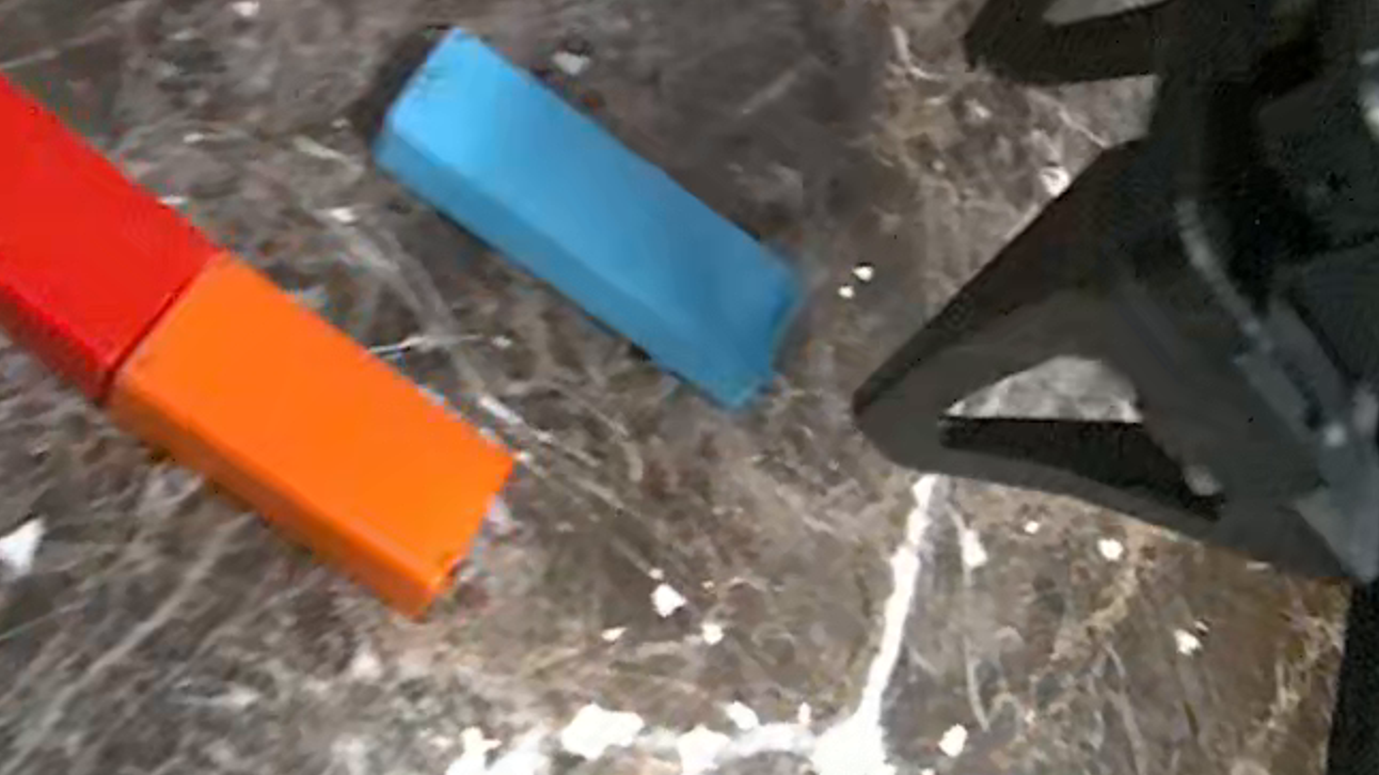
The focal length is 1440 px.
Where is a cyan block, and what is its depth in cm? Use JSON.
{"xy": [492, 148], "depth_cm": 27.8}
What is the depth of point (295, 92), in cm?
28.0
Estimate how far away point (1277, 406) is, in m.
0.178
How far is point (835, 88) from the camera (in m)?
0.348
